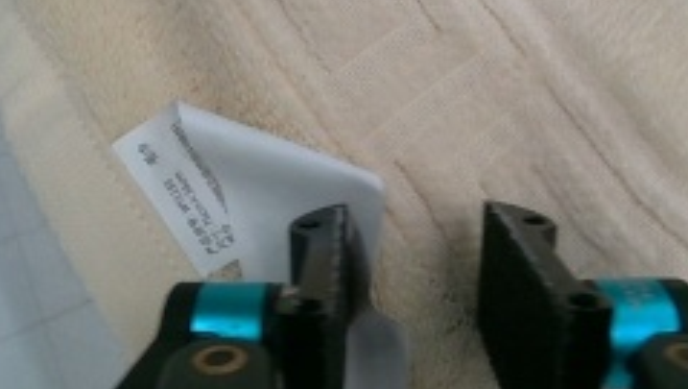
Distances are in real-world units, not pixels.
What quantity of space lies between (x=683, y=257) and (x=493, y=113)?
49mm

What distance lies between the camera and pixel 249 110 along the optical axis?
0.13 metres

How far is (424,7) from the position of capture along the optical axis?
0.471 feet

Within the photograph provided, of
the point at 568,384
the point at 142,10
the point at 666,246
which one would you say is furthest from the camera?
the point at 142,10

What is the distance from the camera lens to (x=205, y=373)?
0.218ft

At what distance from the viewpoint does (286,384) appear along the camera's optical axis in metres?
0.07

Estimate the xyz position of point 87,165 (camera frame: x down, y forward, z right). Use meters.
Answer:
(-0.006, 0.132, -0.054)

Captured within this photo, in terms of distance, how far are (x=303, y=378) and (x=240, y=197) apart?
4.6 cm

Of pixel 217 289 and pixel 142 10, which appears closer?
pixel 217 289

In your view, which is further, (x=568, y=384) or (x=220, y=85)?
(x=220, y=85)

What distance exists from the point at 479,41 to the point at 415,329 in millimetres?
76

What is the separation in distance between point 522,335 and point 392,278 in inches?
1.10

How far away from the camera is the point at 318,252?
88 millimetres

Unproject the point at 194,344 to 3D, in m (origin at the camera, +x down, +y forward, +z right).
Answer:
(0.017, 0.072, -0.017)

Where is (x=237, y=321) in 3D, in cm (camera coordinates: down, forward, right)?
(1.6, 7.8, -1.3)

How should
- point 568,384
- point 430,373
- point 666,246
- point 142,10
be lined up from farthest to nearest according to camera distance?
point 142,10, point 666,246, point 430,373, point 568,384

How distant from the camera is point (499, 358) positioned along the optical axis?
91mm

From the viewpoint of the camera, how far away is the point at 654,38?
5.83 inches

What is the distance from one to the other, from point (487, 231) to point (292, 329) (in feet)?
0.13

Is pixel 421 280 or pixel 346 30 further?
pixel 346 30

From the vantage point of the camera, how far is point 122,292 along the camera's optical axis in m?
0.12

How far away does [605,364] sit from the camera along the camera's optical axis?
0.07 m

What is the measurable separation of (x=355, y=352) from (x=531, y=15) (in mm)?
96
